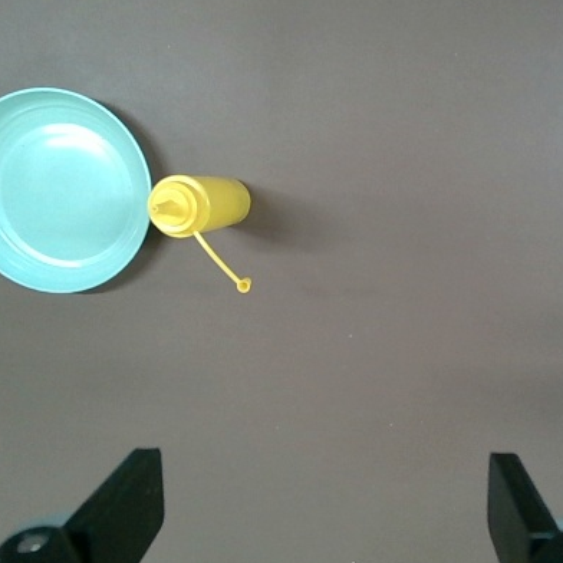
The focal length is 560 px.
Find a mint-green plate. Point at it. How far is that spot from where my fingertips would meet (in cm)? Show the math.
Where the fingertips would meet: pixel (330, 464), depth ≈ 16.4 cm
Mint-green plate: pixel (52, 187), depth ≈ 55.6 cm
Ahead = object depth - fingertip depth = 55.6 - 16.4 = 39.2 cm
Right of the fingertips ≈ -30.6 cm
Down from the fingertips ≈ -13.6 cm
Total distance = √(ahead² + right² + down²) = √(39.2² + (-30.6)² + (-13.6)²) = 51.6 cm
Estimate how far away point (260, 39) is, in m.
0.53
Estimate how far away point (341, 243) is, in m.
0.56
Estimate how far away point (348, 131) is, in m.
0.54
